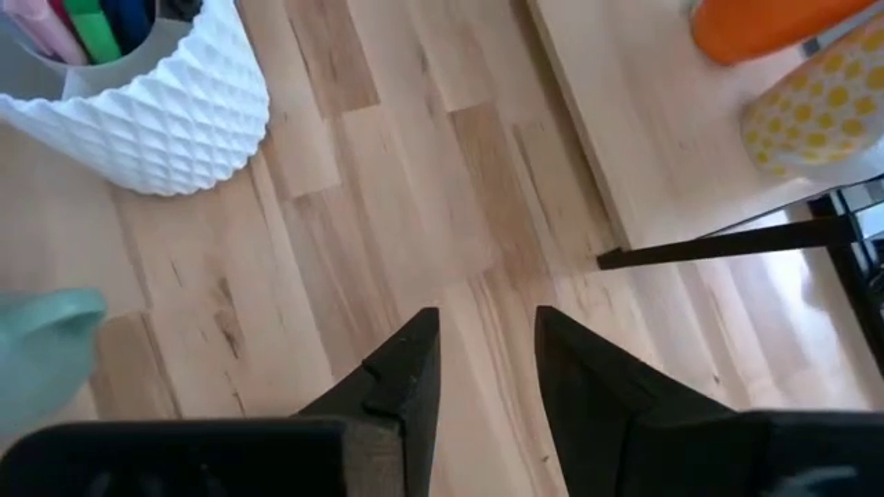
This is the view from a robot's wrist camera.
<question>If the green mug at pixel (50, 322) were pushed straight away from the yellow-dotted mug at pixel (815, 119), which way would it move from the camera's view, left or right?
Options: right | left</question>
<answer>left</answer>
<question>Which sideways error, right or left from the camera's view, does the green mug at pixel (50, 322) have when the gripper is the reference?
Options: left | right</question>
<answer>left</answer>
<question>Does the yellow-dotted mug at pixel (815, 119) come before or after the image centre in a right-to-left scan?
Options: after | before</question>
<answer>before</answer>
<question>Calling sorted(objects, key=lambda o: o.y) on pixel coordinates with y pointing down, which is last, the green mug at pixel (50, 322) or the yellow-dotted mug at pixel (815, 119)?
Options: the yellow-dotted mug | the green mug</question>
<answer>the green mug</answer>
